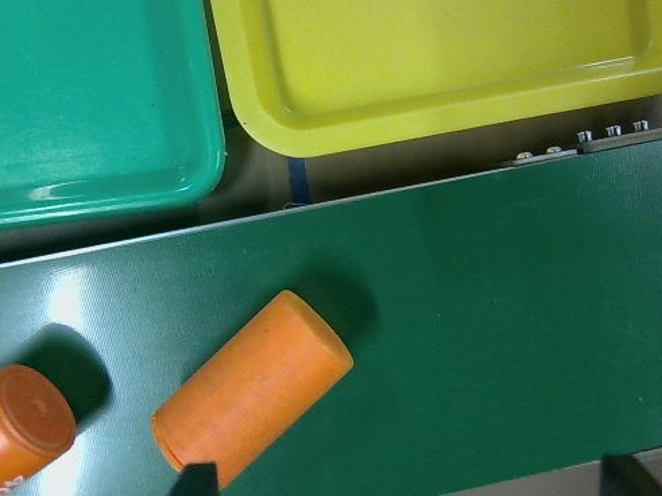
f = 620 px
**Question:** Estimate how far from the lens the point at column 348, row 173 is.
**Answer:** 14.0 in

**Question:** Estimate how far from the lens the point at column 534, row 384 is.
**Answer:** 11.8 in

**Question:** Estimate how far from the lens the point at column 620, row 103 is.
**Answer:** 13.8 in

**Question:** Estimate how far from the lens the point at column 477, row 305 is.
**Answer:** 11.7 in

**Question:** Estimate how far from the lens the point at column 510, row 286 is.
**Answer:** 11.6 in

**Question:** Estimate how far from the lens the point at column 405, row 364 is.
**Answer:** 11.8 in

